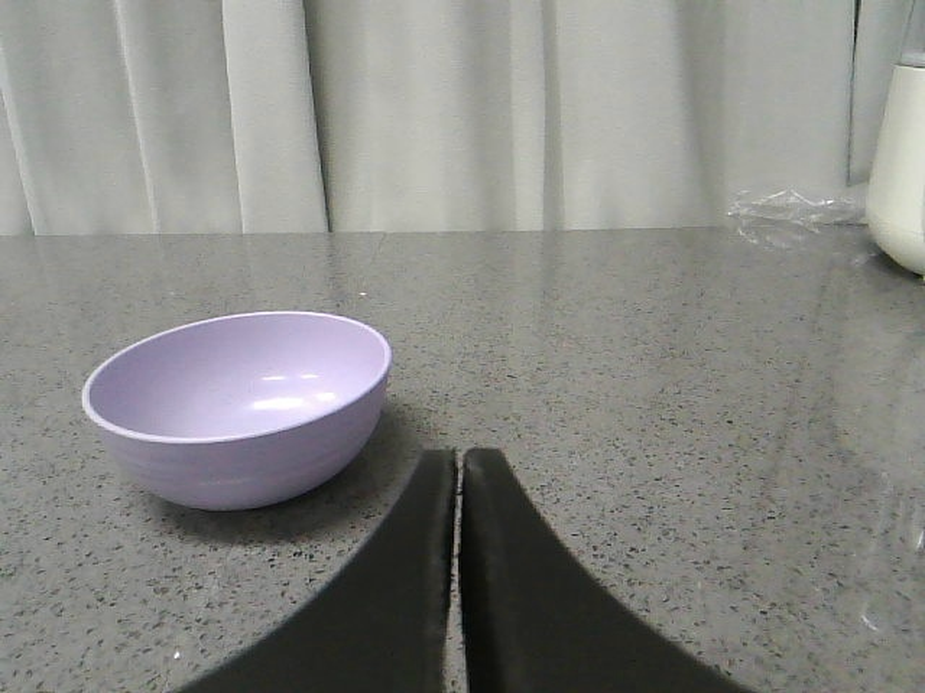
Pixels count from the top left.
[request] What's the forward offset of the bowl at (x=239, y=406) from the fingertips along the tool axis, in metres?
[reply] 0.233 metres.
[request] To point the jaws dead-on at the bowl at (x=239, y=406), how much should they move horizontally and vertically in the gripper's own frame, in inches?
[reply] 4.4 inches left and 4.0 inches down.
